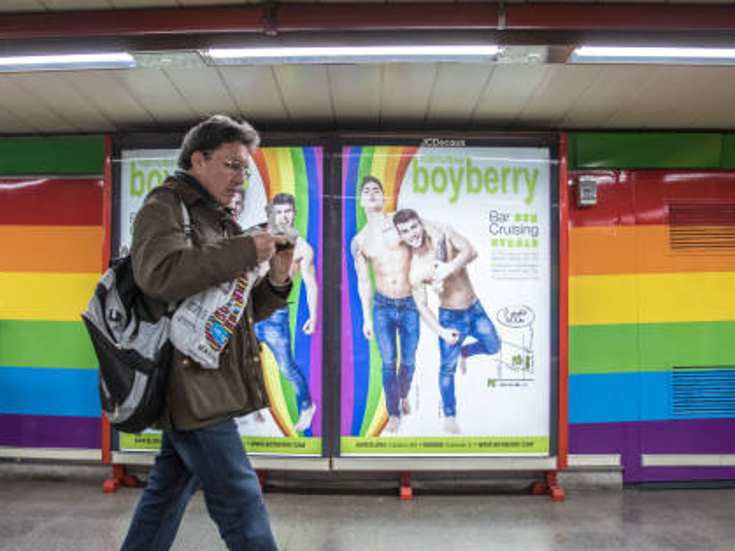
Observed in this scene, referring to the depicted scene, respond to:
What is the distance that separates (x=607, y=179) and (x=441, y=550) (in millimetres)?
2832

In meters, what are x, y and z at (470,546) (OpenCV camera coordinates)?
(0.55, 1.45, 3.35)

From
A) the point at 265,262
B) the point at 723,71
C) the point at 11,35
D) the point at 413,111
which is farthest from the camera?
the point at 413,111

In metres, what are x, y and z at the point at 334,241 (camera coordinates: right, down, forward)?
(-0.23, -0.23, 4.19)

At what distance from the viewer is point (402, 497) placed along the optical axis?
4.14m

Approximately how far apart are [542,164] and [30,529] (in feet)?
12.8

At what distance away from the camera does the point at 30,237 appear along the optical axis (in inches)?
174

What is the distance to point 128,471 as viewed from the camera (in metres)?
4.34

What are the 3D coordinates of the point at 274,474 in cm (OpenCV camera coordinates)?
(-67, 142, 439)

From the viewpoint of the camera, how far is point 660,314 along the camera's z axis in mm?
4586

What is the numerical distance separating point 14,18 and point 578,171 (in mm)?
3665

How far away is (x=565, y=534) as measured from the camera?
357 cm

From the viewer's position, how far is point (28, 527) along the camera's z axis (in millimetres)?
3435

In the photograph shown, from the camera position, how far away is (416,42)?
2845 mm

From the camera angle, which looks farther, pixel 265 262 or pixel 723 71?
pixel 723 71

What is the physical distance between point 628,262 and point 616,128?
96 cm

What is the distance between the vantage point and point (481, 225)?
167 inches

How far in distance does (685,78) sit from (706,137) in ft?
4.10

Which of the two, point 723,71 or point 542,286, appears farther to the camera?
point 542,286

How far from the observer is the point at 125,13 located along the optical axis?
9.03 ft

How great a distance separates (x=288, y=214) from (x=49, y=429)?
7.75 feet

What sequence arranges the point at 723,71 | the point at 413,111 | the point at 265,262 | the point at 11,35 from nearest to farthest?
the point at 265,262 < the point at 11,35 < the point at 723,71 < the point at 413,111
